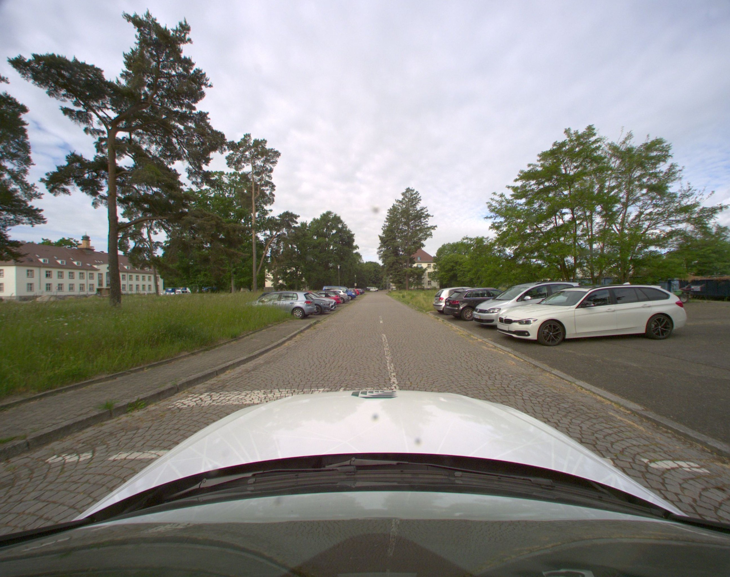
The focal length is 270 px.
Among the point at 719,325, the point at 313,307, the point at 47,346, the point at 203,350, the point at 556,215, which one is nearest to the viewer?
the point at 47,346

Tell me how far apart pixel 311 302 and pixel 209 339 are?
776cm

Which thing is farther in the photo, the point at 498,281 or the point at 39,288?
the point at 39,288

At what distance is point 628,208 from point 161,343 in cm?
2584

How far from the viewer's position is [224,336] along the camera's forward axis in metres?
7.95

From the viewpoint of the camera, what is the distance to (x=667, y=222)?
1479 centimetres

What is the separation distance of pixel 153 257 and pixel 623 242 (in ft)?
84.6

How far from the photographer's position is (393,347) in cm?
706

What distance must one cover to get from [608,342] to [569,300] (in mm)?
1828

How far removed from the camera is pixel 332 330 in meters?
10.5

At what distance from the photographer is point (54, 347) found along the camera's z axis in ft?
16.0

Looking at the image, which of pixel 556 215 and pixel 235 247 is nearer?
pixel 235 247

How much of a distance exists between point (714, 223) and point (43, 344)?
2528cm

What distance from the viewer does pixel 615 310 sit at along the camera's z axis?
7012 millimetres

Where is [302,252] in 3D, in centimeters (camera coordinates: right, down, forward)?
(-1894, -948, 7669)

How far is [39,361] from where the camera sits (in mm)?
4431

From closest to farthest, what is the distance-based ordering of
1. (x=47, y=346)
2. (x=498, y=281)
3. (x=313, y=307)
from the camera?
1. (x=47, y=346)
2. (x=313, y=307)
3. (x=498, y=281)

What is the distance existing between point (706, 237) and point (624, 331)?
36.5 ft

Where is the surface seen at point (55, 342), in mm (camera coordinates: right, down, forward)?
(-5918, 1026, 5134)

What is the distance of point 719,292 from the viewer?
20.1 metres

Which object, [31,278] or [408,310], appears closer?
[408,310]

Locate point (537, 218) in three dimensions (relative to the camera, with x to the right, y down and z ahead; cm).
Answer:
(921, -372, 1501)

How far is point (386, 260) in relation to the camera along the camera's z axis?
7847cm
